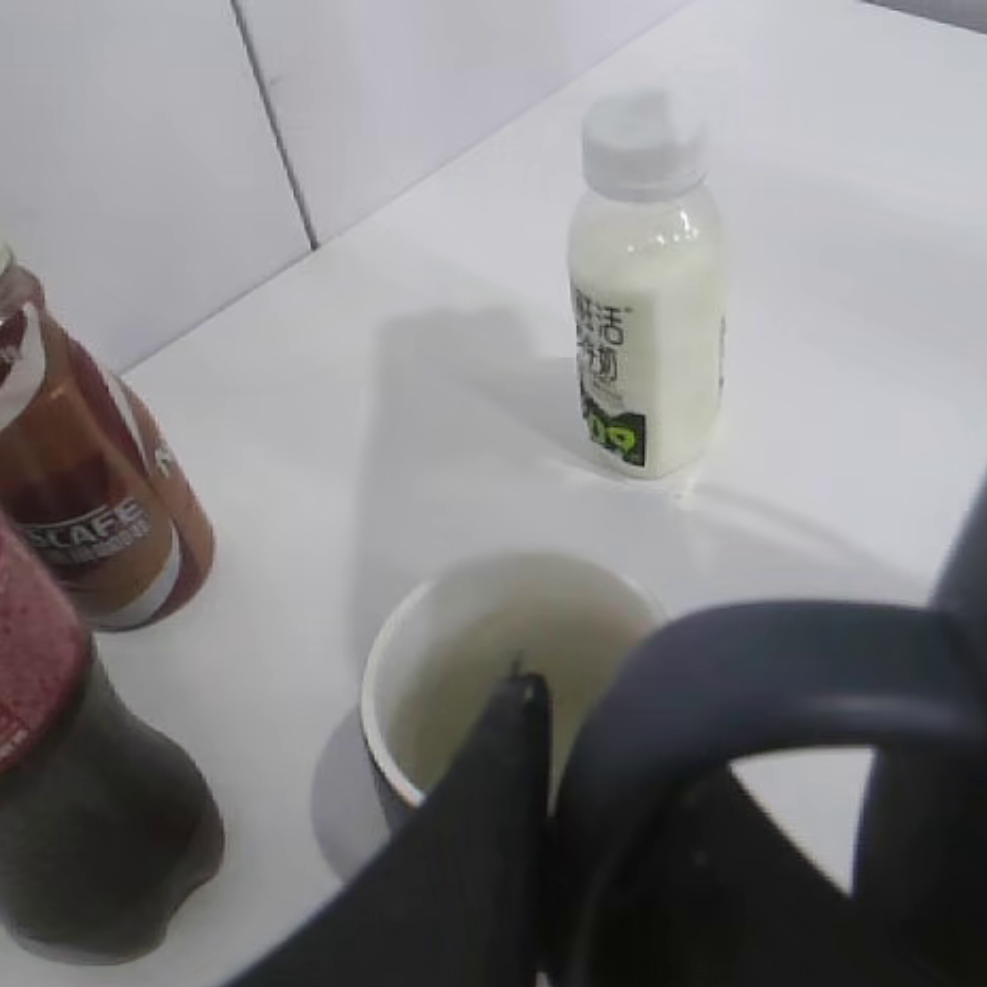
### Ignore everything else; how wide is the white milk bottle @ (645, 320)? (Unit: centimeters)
5.2

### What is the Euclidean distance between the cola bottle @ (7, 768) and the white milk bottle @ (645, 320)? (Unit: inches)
8.8

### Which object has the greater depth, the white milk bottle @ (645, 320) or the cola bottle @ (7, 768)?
white milk bottle

